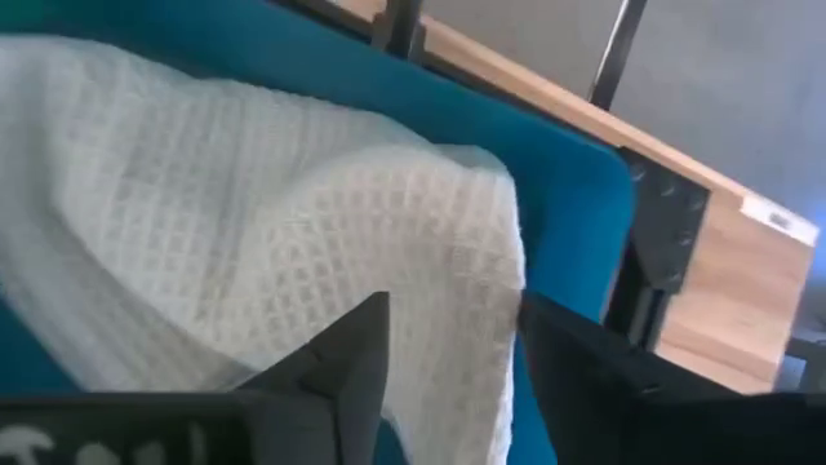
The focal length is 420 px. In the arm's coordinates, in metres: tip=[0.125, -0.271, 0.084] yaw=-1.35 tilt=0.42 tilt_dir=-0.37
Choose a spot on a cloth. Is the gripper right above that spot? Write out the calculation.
Cloth: at (220, 204)
Where the gripper would land: (450, 303)
Gap right in the image ≈ -0.068 m
Gap up in the image ≈ 0.029 m
Image right, in the arm's axes = (cos(yaw), sin(yaw)) = (cos(-1.35), sin(-1.35)) = (0.219, -0.976)
Image up, in the arm's axes = (-sin(yaw), cos(yaw)) = (0.976, 0.219)
Move = gap right × image right + gap up × image up = -0.068 × (0.219, -0.976) + 0.029 × (0.976, 0.219) = (0.013, 0.073) m
Goal = tip + move = (0.125, -0.271) + (0.013, 0.073) = (0.138, -0.198) m
Distance to move = √(0.013² + 0.073²) = 0.074 m
Lined up (within 0.02 m)? 0.074 ≥ 0.02, so no
